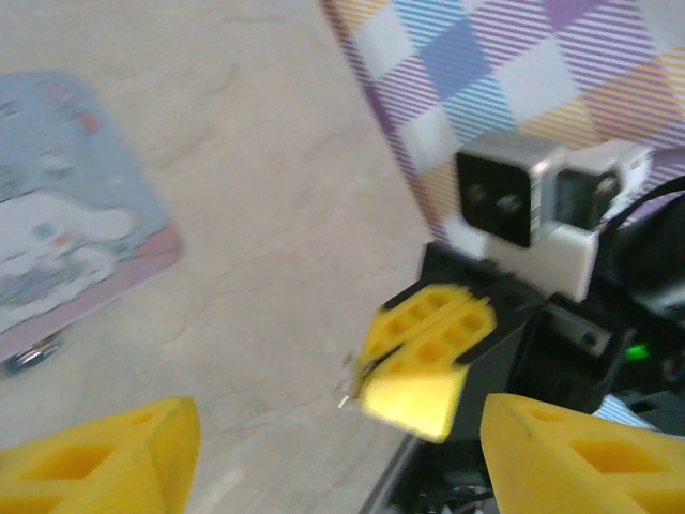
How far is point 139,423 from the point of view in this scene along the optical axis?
3.02 inches

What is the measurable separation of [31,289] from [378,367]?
16.7 cm

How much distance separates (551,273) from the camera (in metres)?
0.190

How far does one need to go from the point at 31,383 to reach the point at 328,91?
0.483m

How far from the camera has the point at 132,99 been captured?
0.354 m

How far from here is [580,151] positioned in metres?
0.170

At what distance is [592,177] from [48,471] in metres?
0.180

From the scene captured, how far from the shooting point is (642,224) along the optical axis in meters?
0.221

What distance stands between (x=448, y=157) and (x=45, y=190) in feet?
1.978

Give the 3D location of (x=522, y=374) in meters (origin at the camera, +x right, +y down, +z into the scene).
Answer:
(0.086, 0.053, 0.192)

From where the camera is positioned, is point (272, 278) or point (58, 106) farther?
point (272, 278)

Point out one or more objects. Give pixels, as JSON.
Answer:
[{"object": "key", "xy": [353, 389]}]

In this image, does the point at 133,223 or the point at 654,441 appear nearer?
the point at 654,441

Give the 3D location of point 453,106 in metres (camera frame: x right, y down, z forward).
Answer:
(0.185, -0.241, 0.664)

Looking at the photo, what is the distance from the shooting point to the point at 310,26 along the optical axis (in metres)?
0.598

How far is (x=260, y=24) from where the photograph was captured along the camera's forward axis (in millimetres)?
514

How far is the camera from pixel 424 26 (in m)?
0.644

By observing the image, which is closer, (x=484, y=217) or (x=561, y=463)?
(x=561, y=463)
